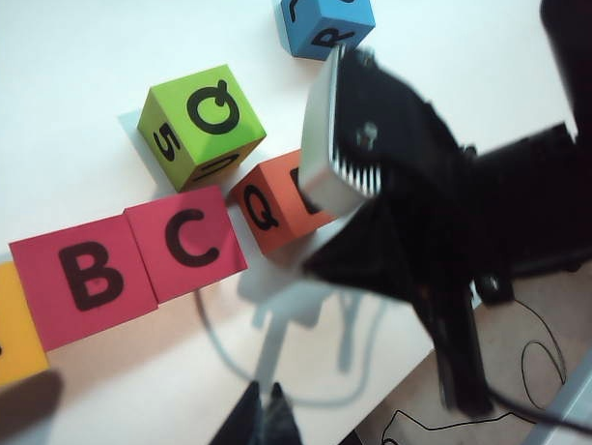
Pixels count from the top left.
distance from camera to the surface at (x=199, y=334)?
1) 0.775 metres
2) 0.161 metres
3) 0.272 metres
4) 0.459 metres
3)
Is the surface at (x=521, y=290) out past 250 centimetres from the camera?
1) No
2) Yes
1)
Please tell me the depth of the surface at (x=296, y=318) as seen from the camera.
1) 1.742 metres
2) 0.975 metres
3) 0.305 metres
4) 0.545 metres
3)
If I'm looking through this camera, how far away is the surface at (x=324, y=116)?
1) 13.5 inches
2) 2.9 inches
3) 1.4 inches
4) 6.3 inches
4)
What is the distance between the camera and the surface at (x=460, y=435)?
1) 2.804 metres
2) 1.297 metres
2)
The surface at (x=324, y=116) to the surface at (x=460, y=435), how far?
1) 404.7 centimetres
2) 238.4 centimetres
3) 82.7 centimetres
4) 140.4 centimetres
4)
